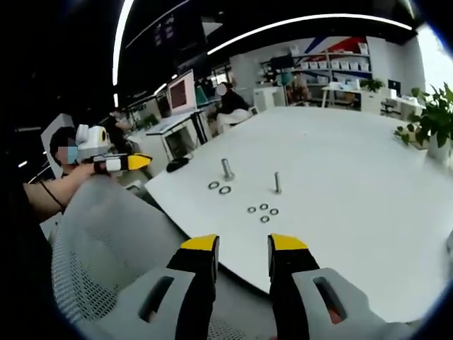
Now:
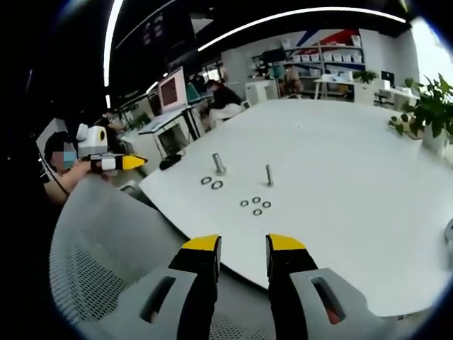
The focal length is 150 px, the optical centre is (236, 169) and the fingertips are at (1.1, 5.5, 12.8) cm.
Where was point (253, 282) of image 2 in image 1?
[255, 287]
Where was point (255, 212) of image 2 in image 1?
[262, 219]
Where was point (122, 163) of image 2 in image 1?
[127, 163]
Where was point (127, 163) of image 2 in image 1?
[133, 163]
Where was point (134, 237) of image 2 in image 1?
[139, 238]
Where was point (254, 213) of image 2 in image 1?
[262, 220]
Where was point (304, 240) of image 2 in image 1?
[306, 240]
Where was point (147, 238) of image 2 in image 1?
[152, 239]
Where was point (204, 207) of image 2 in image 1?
[211, 211]
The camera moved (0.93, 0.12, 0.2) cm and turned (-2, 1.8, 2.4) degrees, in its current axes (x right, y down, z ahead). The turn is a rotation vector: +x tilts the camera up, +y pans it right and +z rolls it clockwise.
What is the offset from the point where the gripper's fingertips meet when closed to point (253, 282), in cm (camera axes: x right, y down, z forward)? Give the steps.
Same point in image 1: (255, 287)
Lens distortion: too large to triangulate
Estimated depth ≈ 19.3 cm
Right of the camera ≈ 2.8 cm
Down from the camera ≈ 18.7 cm
From the fingertips = (right, down, depth) - fingertips = (2.8, 18.7, 19.3) - (1.1, 5.5, 12.8) = (1.7, 13.2, 6.5) cm
Would closing now pinch that exact spot? no
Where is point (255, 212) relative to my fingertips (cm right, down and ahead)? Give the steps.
Same point in image 1: (262, 219)
Lens distortion: small
Corrected for the turn = (262, 219) rotated by (2, -1.8, -2.4) degrees = (259, 212)
Disparity in x = 259 - 255 = 4 px, too small to triangulate
Estimated depth ≈ 31.1 cm
Right of the camera ≈ 4.0 cm
Down from the camera ≈ 9.3 cm
From the fingertips = (right, down, depth) - fingertips = (4.0, 9.3, 31.1) - (1.1, 5.5, 12.8) = (2.9, 3.8, 18.3) cm
Would closing now pinch that exact spot? no
